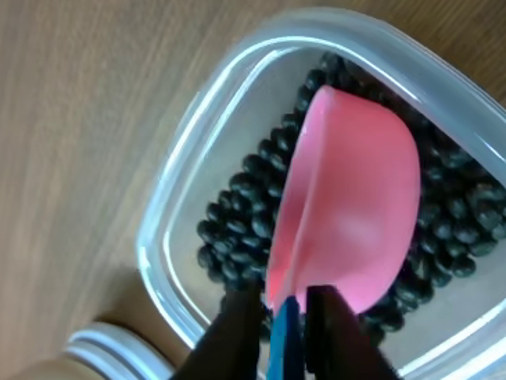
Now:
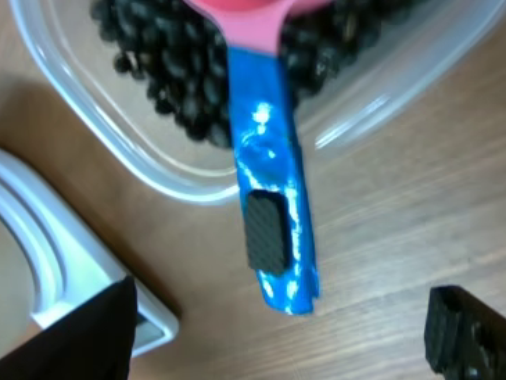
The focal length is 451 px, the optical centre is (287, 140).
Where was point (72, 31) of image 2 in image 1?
[186, 279]
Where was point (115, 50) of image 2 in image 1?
[222, 291]
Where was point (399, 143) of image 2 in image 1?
hidden
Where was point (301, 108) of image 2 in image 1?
[388, 341]
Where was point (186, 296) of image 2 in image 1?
out of view
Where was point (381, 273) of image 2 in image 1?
out of view
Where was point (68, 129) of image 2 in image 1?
hidden
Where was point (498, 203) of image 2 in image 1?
out of view
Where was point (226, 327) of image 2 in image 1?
out of view
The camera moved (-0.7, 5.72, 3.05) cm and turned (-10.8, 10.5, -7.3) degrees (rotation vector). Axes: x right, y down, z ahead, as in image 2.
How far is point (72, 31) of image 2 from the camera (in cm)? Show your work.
Match in image 1: (186, 279)
Lens distortion: small
Without the rotation = (186, 279) rotated by (10.8, -10.5, 7.3) degrees = (88, 176)
Parallax in y = 176 - 31 = 145 px
Pixels from centre = 176 - 140 = 36 px
Depth = (focal length · move down - pixels from centre · move ahead) / parallax = (451 · 5.72 - 36 · 3.05) / 145 = (2579.72 - 109.8) / 145 = 2469.92 / 145 = 17.0 cm
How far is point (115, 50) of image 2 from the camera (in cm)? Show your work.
Match in image 1: (222, 291)
Lens distortion: small
Without the rotation = (222, 291) rotated by (10.8, -10.5, 7.3) degrees = (125, 191)
Parallax in y = 191 - 50 = 141 px
Pixels from centre = 191 - 140 = 51 px
Depth = (focal length · move down - pixels from centre · move ahead) / parallax = (451 · 5.72 - 51 · 3.05) / 141 = (2579.72 - 155.55) / 141 = 2424.17 / 141 = 17.2 cm
